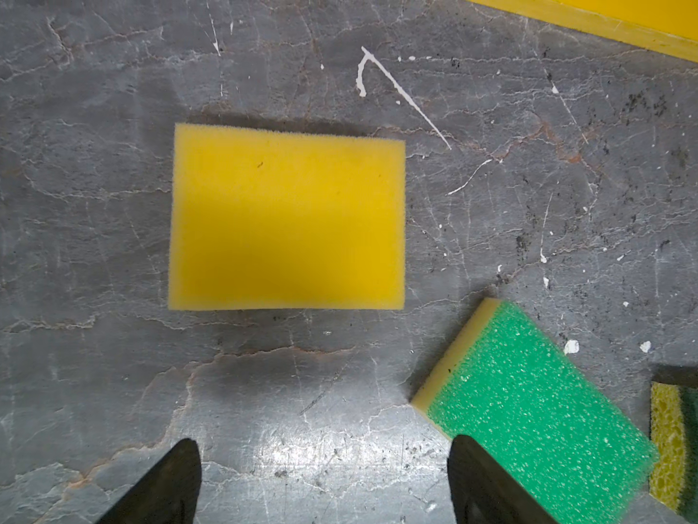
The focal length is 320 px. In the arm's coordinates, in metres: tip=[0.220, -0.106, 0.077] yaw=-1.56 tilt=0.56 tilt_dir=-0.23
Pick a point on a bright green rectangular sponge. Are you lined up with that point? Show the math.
Bright green rectangular sponge: pixel (505, 391)
Going straight down, the gripper lands at: (301, 396)
Offset right in the picture ≈ 0.098 m
Offset up in the picture ≈ 0.003 m
Picture right, in the arm's axes = (cos(yaw), sin(yaw)) = (cos(-1.56), sin(-1.56)) = (0.011, -1.000)
Picture up, in the arm's axes = (-sin(yaw), cos(yaw)) = (1.000, 0.011)
Move = offset right * picture right + offset up * picture up = 0.098 * (0.011, -1.000) + 0.003 * (1.000, 0.011) = (0.004, -0.098) m
Target = tip + move = (0.220, -0.106) + (0.004, -0.098) = (0.224, -0.204) m
Length of the move = sqrt(0.004^2 + (-0.098)^2) = 0.098 m
Lined up (within 0.02 m)? 0.098 >= 0.02, so no
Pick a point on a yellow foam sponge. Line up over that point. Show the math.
Yellow foam sponge: pixel (289, 204)
Going straight down, the gripper lands at: (301, 396)
Offset right in the picture ≈ -0.008 m
Offset up in the picture ≈ 0.082 m
Picture right, in the arm's axes = (cos(yaw), sin(yaw)) = (cos(-1.56), sin(-1.56)) = (0.011, -1.000)
Picture up, in the arm's axes = (-sin(yaw), cos(yaw)) = (1.000, 0.011)
Move = offset right * picture right + offset up * picture up = -0.008 * (0.011, -1.000) + 0.082 * (1.000, 0.011) = (0.082, 0.009) m
Target = tip + move = (0.220, -0.106) + (0.082, 0.009) = (0.302, -0.097) m
Length of the move = sqrt(0.082^2 + 0.009^2) = 0.082 m
Lined up before moving (within 0.02 m)? 0.082 >= 0.02, so no
